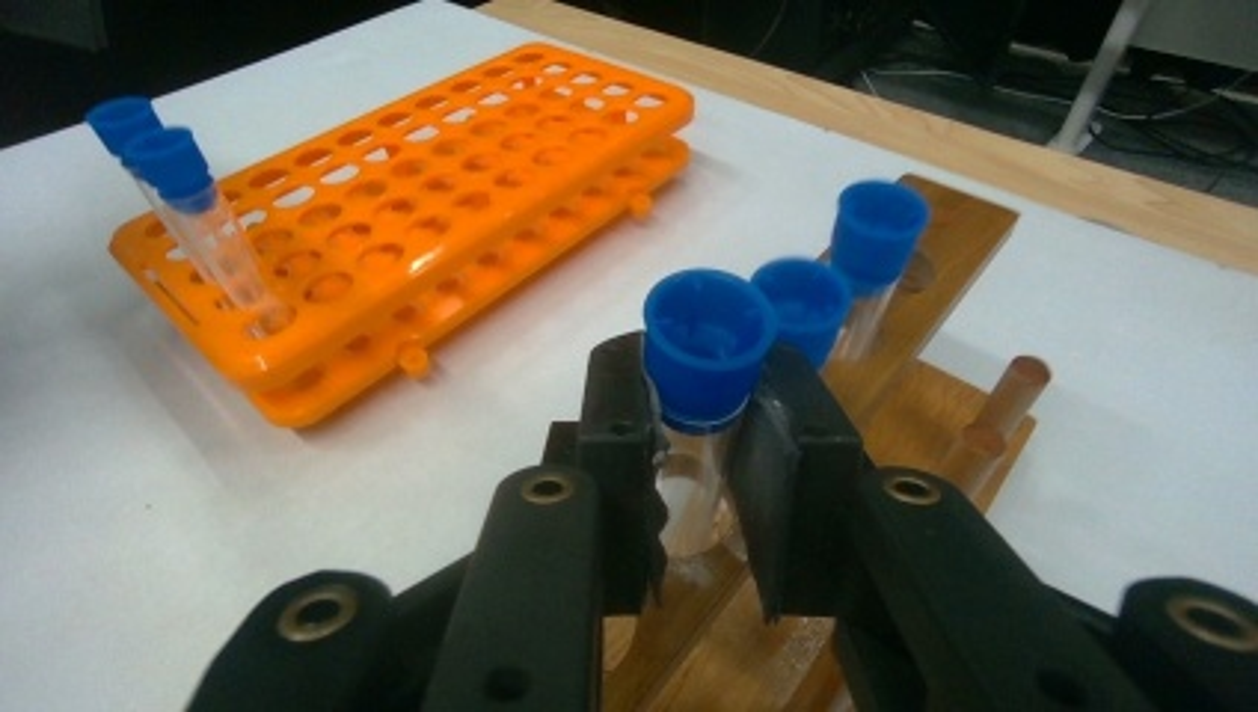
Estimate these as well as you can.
### Was the camera aimed too far right to have the test tube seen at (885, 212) centred?
no

### Suppose you stand behind the camera facing the same way. Which shoulder, right or left, is the orange rack seen at (407, 215) closer to?
left

### Would the test tube mostly fit inside a crop of the image's right half?
yes

### If a spotlight crossed the photo starting at the left edge, would it light the orange rack seen at (407, 215) before or after lighting the centre?
before

